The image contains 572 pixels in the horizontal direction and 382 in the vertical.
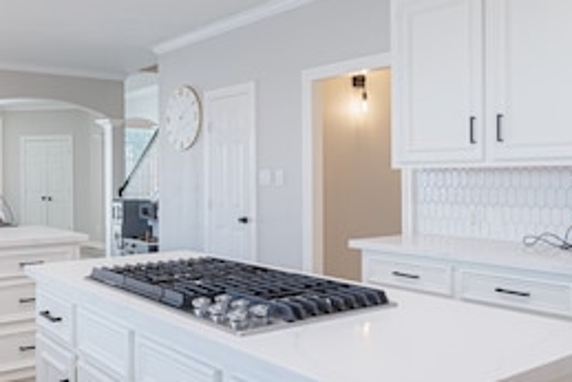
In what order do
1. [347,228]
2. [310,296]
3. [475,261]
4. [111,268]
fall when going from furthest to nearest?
[347,228] → [475,261] → [111,268] → [310,296]

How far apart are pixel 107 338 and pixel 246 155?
3.26 m

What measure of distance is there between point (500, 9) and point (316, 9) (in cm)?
163

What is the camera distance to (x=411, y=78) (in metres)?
3.42

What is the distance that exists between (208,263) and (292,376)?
1140 millimetres

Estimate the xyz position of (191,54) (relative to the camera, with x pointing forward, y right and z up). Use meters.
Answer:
(5.66, -0.90, 1.27)

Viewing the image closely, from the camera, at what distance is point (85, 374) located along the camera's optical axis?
1.98 metres

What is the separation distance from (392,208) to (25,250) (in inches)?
118

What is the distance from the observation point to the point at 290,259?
4654 mm

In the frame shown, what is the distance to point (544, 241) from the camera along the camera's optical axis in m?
3.36

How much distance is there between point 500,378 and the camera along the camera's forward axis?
1.20 m

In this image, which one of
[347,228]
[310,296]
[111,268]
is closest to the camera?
[310,296]

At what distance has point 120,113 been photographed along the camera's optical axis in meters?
7.63

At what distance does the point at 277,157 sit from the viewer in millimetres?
4757

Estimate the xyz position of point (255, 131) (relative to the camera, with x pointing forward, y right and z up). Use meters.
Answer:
(4.94, -0.27, 0.48)

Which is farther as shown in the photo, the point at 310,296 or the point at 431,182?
the point at 431,182

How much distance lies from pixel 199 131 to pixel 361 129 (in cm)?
145

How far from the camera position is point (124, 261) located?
2.36m

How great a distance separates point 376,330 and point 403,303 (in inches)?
12.8

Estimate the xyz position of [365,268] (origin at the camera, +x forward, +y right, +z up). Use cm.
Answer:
(335, 39, -40)

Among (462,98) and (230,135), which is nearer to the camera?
(462,98)

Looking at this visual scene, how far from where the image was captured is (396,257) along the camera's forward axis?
10.5 ft

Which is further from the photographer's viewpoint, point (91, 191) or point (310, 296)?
point (91, 191)
